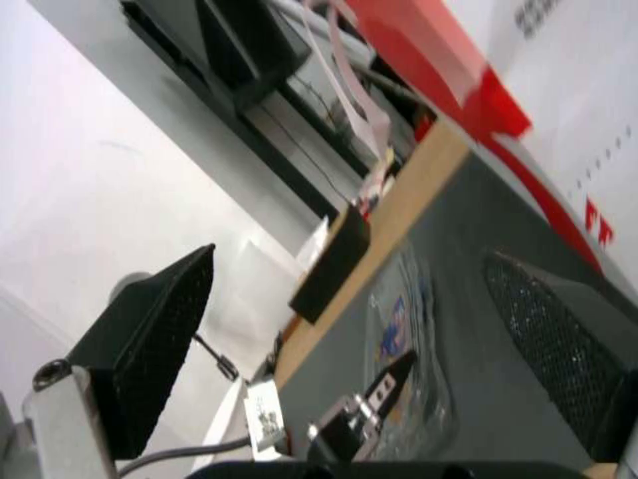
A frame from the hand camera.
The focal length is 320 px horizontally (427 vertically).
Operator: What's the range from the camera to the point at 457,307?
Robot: 36.0 cm
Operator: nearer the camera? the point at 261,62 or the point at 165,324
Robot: The point at 165,324
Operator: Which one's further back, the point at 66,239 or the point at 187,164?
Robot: The point at 66,239
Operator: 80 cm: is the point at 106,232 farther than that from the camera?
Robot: Yes
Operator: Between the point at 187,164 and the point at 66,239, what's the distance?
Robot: 52.3 cm
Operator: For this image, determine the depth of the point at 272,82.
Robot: 110.6 cm
